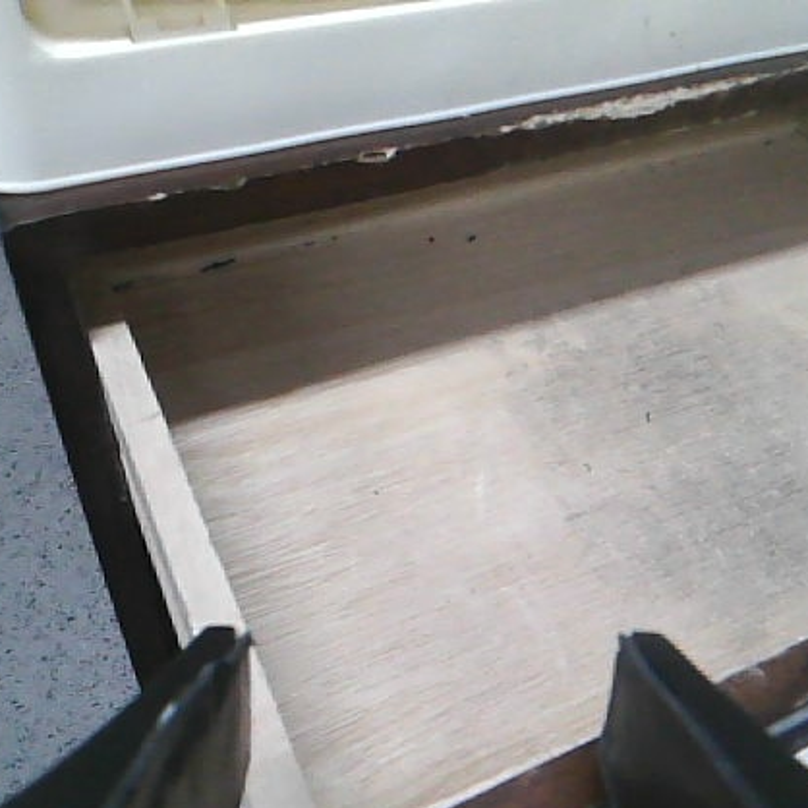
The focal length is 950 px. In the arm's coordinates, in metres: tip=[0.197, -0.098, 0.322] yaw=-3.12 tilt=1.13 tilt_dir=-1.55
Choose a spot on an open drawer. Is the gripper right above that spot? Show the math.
Open drawer: pixel (590, 503)
Spot straight below the gripper: (425, 792)
Gap right in the image ≈ 0.046 m
Gap up in the image ≈ 0.112 m
Image right, in the arm's axes = (cos(yaw), sin(yaw)) = (cos(-3.12), sin(-3.12)) = (-1.000, -0.022)
Image up, in the arm's axes = (-sin(yaw), cos(yaw)) = (0.022, -1.000)
Move = gap right × image right + gap up × image up = 0.046 × (-1.000, -0.022) + 0.112 × (0.022, -1.000) = (-0.044, -0.113) m
Target = tip + move = (0.197, -0.098) + (-0.044, -0.113) = (0.153, -0.211) m
Distance to move = √((-0.044)² + (-0.113)²) = 0.121 m
Lined up (within 0.02 m)? 0.121 ≥ 0.02, so no
